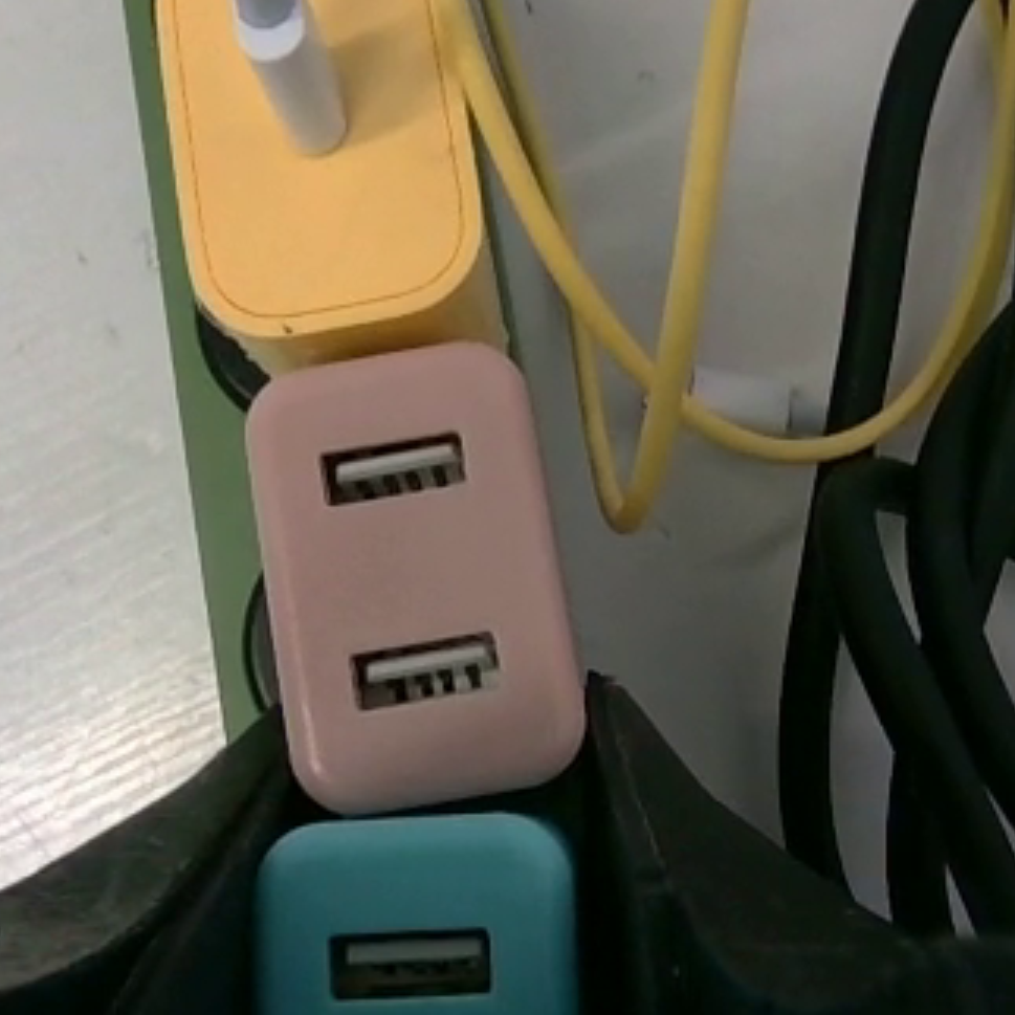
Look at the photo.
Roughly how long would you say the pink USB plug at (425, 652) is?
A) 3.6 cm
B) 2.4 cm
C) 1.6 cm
A) 3.6 cm
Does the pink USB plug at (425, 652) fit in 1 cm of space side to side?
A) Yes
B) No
B) No
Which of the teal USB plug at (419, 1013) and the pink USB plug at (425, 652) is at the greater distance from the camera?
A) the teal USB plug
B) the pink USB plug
B) the pink USB plug
